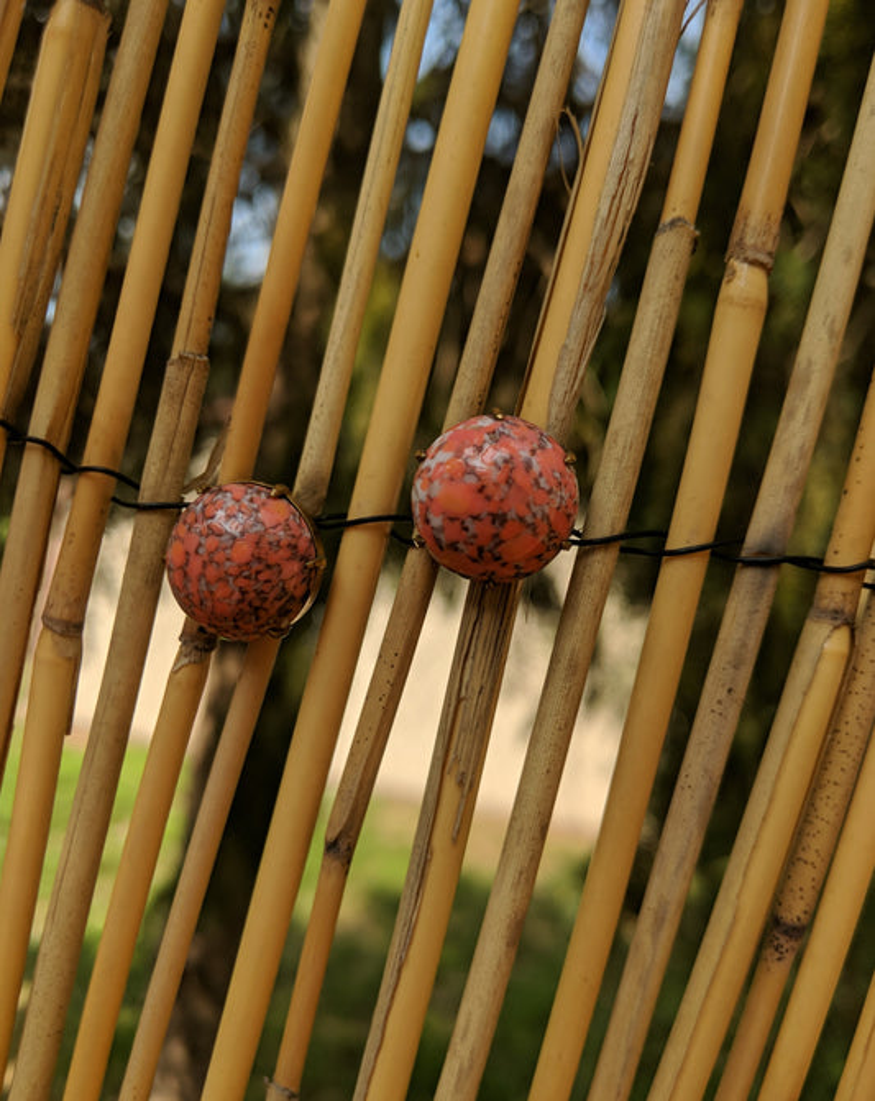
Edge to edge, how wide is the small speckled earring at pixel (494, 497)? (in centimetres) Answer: About 1.6 cm.
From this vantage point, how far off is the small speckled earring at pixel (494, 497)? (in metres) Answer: The depth is 0.143 m.
